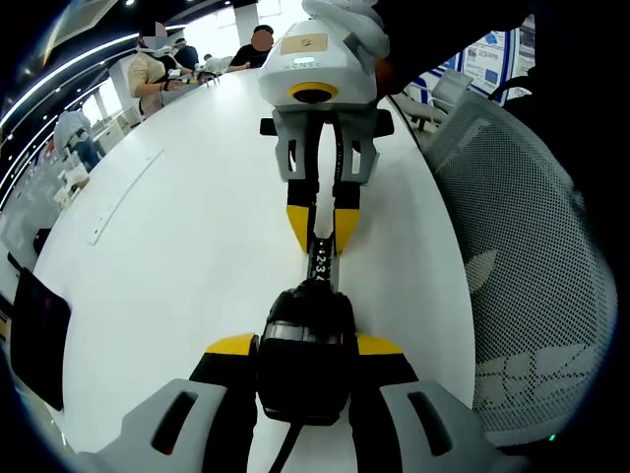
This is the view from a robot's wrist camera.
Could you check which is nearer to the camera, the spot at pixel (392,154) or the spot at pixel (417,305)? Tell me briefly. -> The spot at pixel (417,305), it seems.
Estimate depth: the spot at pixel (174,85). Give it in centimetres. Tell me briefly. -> Roughly 85.5 centimetres from the viewpoint.
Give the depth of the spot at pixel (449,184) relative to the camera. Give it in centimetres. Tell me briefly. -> Maybe 26.1 centimetres.
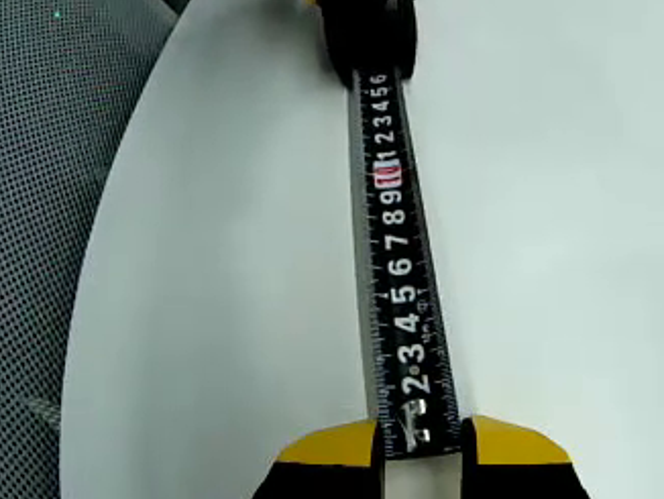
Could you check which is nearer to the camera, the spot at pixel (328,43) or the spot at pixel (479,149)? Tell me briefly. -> The spot at pixel (479,149), it seems.
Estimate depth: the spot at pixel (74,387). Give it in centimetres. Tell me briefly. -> Roughly 16.1 centimetres from the viewpoint.
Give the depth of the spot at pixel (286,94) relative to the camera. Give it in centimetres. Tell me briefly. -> Maybe 21.4 centimetres.
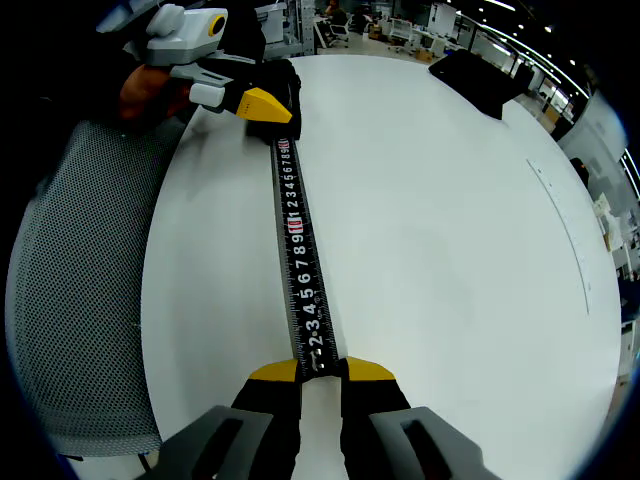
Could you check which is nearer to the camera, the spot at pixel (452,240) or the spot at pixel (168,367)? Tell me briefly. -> The spot at pixel (168,367), it seems.
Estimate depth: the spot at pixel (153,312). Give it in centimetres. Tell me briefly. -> Roughly 13.4 centimetres from the viewpoint.
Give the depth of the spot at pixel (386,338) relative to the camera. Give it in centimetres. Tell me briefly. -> Maybe 13.1 centimetres.
